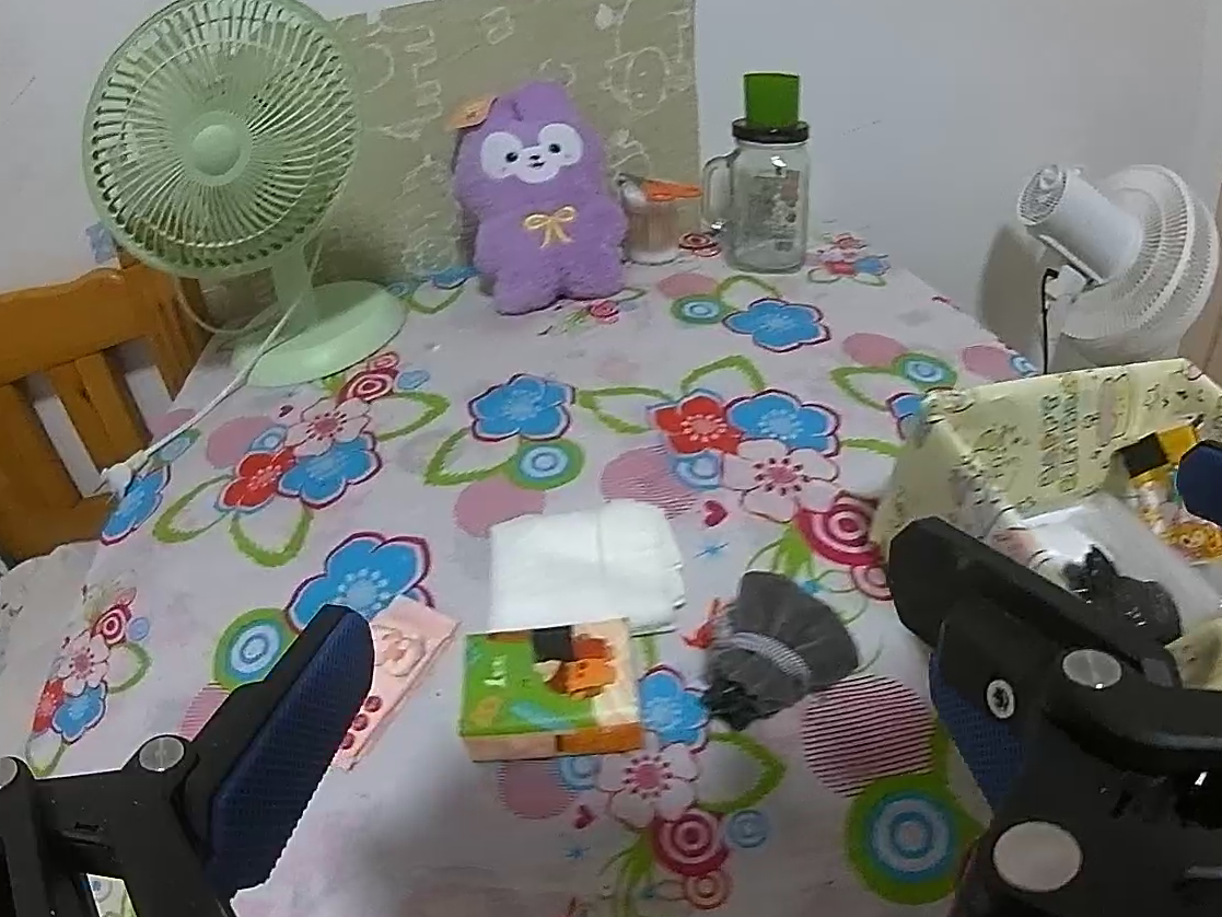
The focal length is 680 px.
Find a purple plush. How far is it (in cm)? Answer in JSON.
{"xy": [538, 202], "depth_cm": 55.0}
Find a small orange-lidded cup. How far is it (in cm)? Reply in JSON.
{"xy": [656, 219], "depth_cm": 62.6}
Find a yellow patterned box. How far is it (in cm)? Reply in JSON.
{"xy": [1022, 424], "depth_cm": 28.2}
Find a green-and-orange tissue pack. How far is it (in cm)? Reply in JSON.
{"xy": [548, 682], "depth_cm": 24.9}
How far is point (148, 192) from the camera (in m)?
0.351
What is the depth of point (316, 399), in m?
0.479
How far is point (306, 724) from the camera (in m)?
0.083
